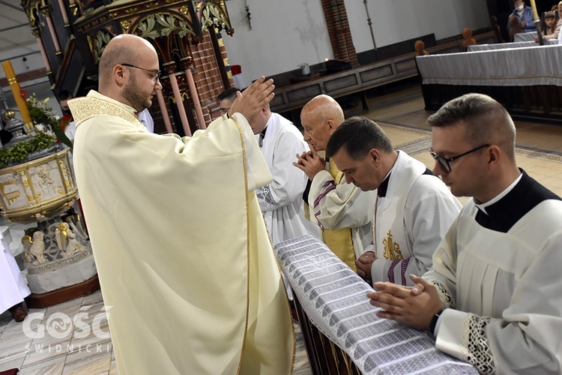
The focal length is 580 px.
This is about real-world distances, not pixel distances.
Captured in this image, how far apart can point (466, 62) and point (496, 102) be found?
27.1 ft

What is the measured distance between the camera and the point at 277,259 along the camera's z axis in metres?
2.65

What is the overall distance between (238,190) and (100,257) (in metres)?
0.67

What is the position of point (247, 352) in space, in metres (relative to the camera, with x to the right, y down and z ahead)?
(-0.15, 0.76, 2.70)

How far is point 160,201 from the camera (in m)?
2.45

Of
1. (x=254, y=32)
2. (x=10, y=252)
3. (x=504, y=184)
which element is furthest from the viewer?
(x=254, y=32)

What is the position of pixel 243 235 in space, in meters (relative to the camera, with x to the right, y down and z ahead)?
(-0.16, 0.21, 2.52)

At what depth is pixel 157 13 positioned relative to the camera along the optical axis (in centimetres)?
478

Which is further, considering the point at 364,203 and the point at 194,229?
the point at 364,203

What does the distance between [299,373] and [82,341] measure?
2.16m

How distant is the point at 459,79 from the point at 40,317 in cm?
750

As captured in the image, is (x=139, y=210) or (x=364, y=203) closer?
(x=139, y=210)

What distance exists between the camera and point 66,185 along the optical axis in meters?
5.94

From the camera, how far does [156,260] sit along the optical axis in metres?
2.47

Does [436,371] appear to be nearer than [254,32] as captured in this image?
Yes

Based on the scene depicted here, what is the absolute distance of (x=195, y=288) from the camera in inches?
98.4

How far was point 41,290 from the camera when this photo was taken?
577 cm

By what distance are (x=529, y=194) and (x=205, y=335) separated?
59.1 inches

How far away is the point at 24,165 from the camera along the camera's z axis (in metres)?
5.64

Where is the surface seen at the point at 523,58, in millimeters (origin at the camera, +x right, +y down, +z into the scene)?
(3242, -1729, 7789)

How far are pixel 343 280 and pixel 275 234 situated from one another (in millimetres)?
2121

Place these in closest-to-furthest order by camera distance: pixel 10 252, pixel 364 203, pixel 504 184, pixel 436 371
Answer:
pixel 436 371
pixel 504 184
pixel 364 203
pixel 10 252

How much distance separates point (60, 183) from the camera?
5906mm
